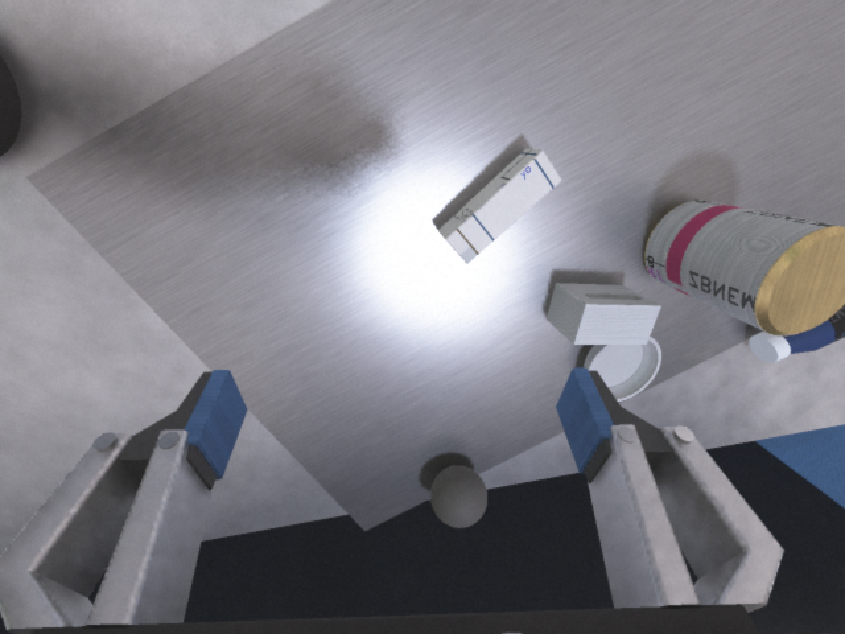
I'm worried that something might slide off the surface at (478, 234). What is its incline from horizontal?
About 0 degrees
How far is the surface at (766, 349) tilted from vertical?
About 1 degree
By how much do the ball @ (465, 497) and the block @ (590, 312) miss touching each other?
About 17 cm
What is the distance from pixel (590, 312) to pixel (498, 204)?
About 11 cm
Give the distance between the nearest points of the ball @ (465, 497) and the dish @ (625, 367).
About 14 cm
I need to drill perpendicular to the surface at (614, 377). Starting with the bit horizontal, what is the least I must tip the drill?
About 89 degrees
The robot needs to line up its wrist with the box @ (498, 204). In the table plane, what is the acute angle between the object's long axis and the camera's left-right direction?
About 41 degrees
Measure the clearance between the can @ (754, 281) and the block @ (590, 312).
About 2 cm
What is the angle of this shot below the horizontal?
About 63 degrees
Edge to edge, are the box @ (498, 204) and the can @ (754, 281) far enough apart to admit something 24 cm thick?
No
